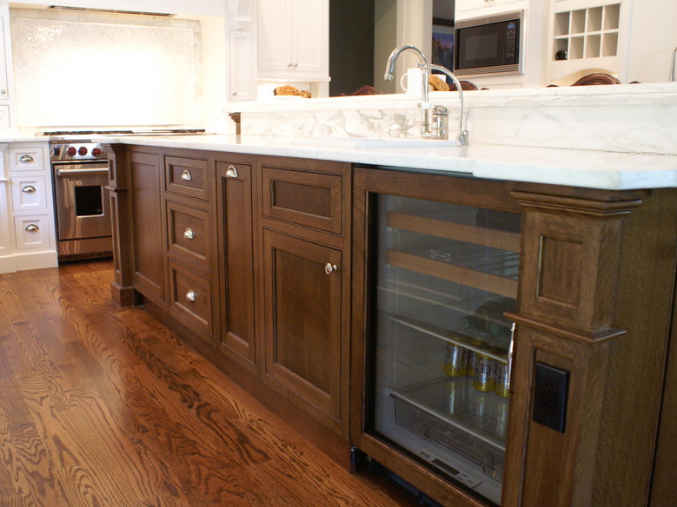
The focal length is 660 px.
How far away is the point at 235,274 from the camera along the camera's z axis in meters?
2.47

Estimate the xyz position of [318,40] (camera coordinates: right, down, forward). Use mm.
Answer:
(-193, -2045, 6383)

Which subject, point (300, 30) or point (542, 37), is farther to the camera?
point (300, 30)

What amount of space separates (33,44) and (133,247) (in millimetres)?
2548

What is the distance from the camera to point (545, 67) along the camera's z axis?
5.18 m

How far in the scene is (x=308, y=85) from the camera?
6660 mm

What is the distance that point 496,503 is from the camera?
1.44m

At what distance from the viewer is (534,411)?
3.99 ft

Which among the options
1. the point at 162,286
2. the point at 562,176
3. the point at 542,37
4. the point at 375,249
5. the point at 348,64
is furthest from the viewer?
the point at 348,64

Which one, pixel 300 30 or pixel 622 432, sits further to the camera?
pixel 300 30

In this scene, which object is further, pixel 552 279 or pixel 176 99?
pixel 176 99

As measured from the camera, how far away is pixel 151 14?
561 cm

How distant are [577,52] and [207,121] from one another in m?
3.19

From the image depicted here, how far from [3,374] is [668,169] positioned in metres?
2.57

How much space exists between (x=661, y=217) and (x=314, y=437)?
1.29 meters

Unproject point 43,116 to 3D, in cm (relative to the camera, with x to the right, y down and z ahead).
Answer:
(-237, -110, 529)

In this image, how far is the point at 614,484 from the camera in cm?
123

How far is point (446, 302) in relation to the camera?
62.1 inches

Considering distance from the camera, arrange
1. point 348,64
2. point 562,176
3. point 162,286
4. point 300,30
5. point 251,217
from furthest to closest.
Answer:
point 348,64
point 300,30
point 162,286
point 251,217
point 562,176

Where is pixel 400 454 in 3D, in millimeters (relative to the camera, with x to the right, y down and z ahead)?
(157, 513, 1696)

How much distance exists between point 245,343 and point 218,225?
467mm

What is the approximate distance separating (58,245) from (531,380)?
4.39 m

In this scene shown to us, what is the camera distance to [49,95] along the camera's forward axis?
17.4 ft
